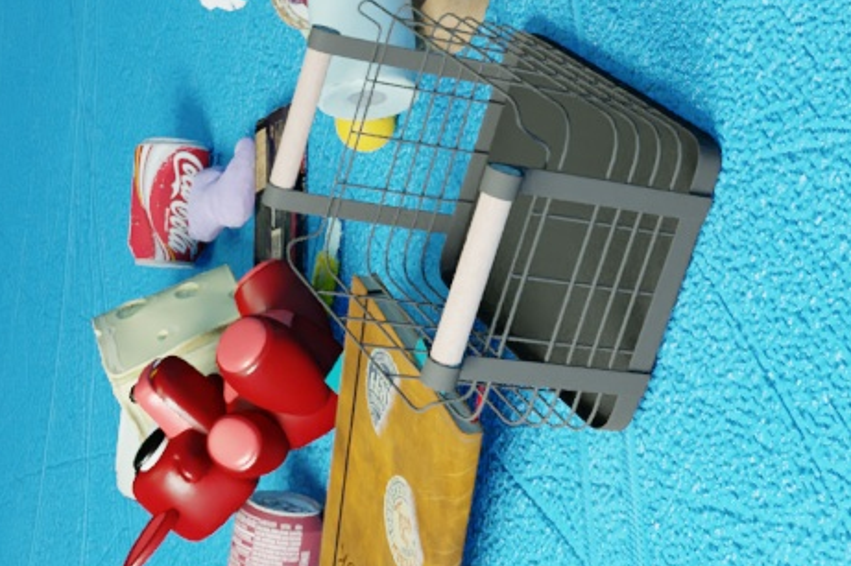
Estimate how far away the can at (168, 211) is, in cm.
142.6
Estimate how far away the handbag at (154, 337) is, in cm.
126.0
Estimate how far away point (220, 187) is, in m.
1.336
